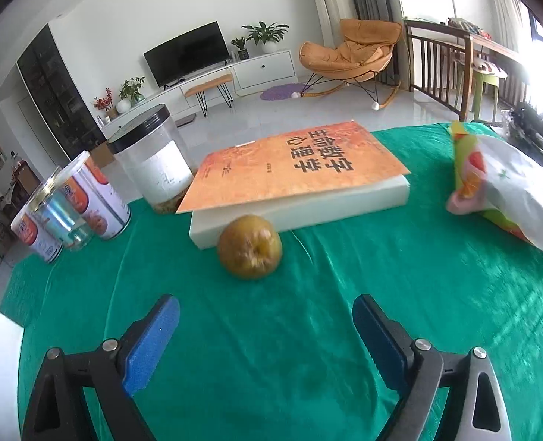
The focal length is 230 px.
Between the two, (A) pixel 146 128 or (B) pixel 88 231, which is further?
(B) pixel 88 231

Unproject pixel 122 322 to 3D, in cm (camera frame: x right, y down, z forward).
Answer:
(-14.9, 10.0, 17.7)

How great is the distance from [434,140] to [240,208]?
28.1 cm

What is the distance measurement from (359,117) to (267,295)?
151.5cm

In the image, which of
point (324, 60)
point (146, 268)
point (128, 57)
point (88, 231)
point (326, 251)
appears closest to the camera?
point (326, 251)

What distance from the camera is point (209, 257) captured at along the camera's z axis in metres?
0.21

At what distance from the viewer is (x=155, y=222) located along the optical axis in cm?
26.8

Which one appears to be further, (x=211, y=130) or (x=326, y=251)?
(x=211, y=130)

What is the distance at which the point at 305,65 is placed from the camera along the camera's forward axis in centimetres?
135.8

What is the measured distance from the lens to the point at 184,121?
7.088 feet

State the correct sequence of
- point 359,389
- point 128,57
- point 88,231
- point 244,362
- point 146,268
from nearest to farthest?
point 359,389 → point 244,362 → point 146,268 → point 88,231 → point 128,57

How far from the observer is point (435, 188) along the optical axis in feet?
0.64

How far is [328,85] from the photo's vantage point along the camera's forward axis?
1.91 meters

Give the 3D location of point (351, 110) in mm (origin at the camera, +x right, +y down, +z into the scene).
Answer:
(572, -796, 1446)

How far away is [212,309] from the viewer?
0.561 ft

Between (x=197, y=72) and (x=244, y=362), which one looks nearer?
(x=244, y=362)

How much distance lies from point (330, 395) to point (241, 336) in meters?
0.08

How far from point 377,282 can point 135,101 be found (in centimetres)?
296.4

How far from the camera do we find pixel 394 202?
0.19 m

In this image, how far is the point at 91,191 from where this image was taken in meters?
0.23

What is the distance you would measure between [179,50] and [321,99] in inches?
64.15

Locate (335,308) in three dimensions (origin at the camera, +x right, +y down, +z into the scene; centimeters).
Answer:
(4.6, 6.2, 14.9)

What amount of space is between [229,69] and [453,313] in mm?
2541
